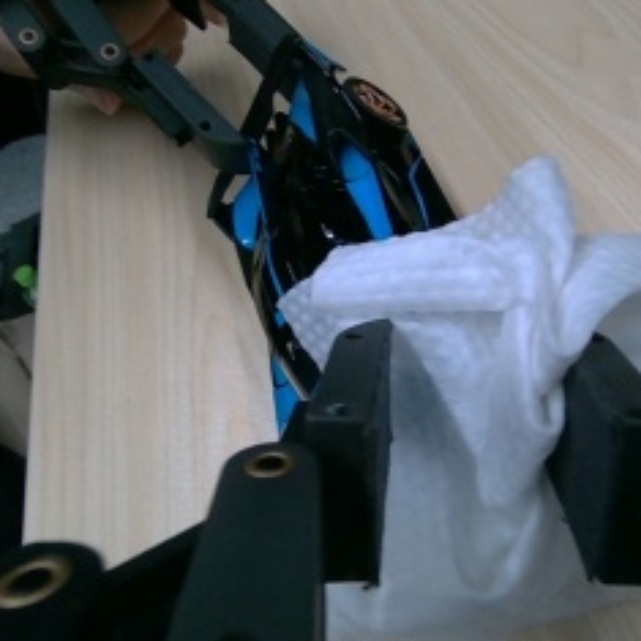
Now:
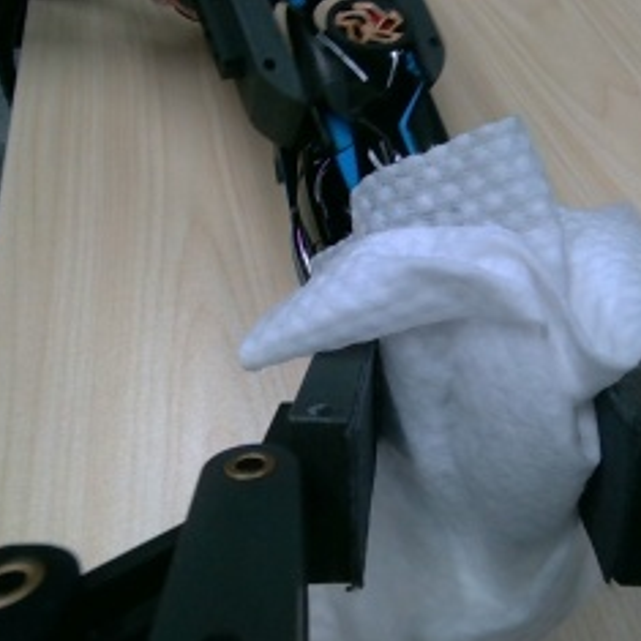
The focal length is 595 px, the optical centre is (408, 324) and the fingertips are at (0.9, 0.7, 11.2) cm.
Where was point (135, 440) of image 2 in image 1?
[166, 442]
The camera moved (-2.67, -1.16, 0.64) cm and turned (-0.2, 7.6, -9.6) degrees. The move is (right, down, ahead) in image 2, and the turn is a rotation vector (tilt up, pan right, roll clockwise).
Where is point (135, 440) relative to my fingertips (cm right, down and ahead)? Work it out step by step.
Same point in image 1: (166, 442)
Lens distortion: small
Corrected for the turn = (166, 442) rotated by (0.2, -7.6, 9.6) degrees = (51, 396)
Disparity in x = 51 - 135 = -84 px
Pixels from centre = 51 - 408 = -357 px
Depth = (focal length · move right - pixels from centre · move ahead) / disparity = (595 · (-2.67) - (-357) · 0.64) / (-84) = (-1588.65 - (-228.48)) / (-84) = -1360.17 / (-84) = 16.2 cm
Right of the camera = (x - centre x) · depth / focal length = (135 - 408) · 16.2 / 595 = -7.4 cm
Down from the camera = (y - centre y) · depth / focal length = (440 - 324) · 16.2 / 595 = 3.2 cm
Offset = (right, down, depth) - fingertips = (-7.4, 3.2, 16.2) - (0.9, 0.7, 11.2) = (-8.3, 2.5, 5.0) cm
If I closed now, would that point be between the fingertips? no
